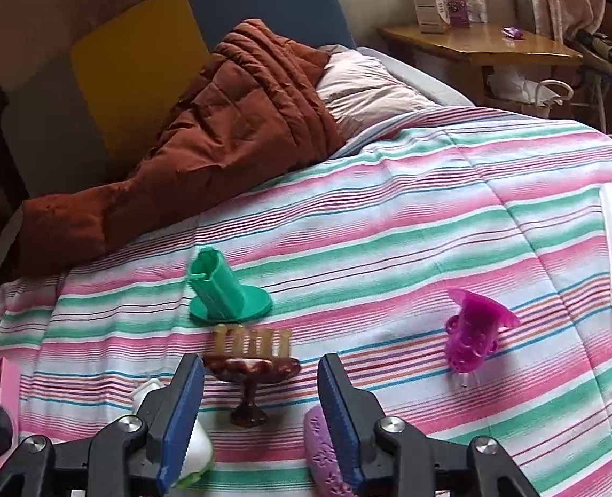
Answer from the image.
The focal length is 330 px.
Depth to the green flanged tube at (x=227, y=289), please. [centimeters] Tell me briefly. Estimated at 24.6 cm.
farther from camera: the spot at (x=357, y=31) or the spot at (x=401, y=239)? Tell me briefly. My answer is the spot at (x=357, y=31).
Estimate how far from the lens the spot at (x=106, y=362) is. [centimeters] Tell me briefly. That's 25.1 cm.
What is the true 3D distance from the spot at (x=20, y=108) to the green flanged tube at (x=227, y=289)? [centimeters] Tell me briefly. Close to 105.0 cm.
Distance of the spot at (x=20, y=108) from the lens? [centimeters] Tell me briefly. Close to 67.1 cm.
If you measured from the camera, would the spot at (x=409, y=312) or the spot at (x=461, y=455) be closer? Tell me briefly. That's the spot at (x=461, y=455).
Work out how far the spot at (x=106, y=362) is from the spot at (x=357, y=31). [centimeters] Tell me briefly. About 116.3 cm apart.
Checking: how far is the spot at (x=117, y=388) from my camera right now? [centimeters] Tell me briefly. That's 22.8 cm.
